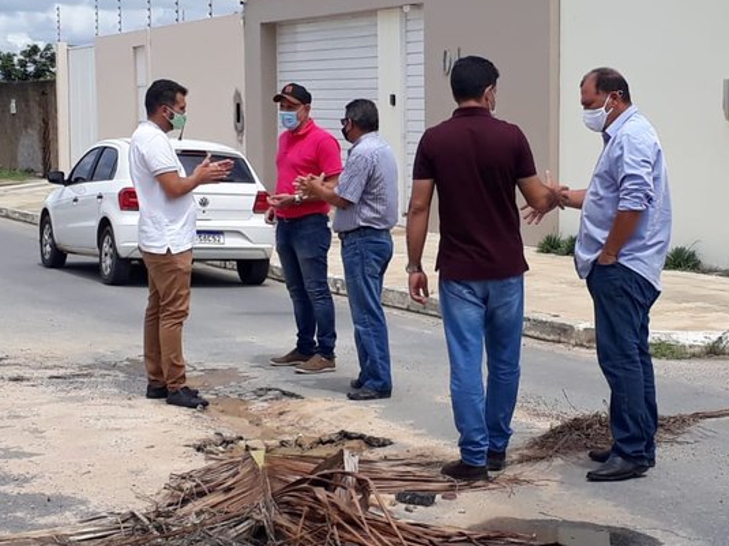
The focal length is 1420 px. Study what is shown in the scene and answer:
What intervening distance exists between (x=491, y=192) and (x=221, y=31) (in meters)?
21.7

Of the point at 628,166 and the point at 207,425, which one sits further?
the point at 207,425

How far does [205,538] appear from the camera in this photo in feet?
19.5

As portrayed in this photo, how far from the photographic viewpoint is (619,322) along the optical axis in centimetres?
694

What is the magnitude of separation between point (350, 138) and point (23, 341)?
12.2ft

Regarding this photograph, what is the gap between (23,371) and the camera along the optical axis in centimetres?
1018

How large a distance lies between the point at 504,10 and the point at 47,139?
1987 cm

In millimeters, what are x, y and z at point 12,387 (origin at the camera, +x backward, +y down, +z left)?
(-9553, 764, 2348)

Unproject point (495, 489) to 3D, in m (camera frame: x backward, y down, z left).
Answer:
(-6.83, 1.04, -0.63)

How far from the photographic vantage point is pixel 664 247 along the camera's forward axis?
6.98 meters

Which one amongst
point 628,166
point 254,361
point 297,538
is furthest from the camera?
point 254,361

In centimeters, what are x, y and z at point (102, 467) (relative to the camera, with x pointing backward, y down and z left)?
(-732, 100, 134)

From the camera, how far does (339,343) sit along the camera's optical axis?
11544 millimetres

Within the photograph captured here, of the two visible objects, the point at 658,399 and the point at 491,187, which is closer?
the point at 491,187

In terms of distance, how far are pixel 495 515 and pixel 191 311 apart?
7.55 metres

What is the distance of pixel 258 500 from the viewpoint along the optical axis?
611cm

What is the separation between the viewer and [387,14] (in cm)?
2234

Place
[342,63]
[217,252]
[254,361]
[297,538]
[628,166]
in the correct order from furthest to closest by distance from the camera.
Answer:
[342,63] → [217,252] → [254,361] → [628,166] → [297,538]

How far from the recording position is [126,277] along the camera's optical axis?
1528cm

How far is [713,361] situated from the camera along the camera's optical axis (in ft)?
36.4

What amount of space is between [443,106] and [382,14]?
8.78ft

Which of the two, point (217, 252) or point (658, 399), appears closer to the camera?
point (658, 399)

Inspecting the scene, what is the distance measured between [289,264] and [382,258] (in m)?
1.08
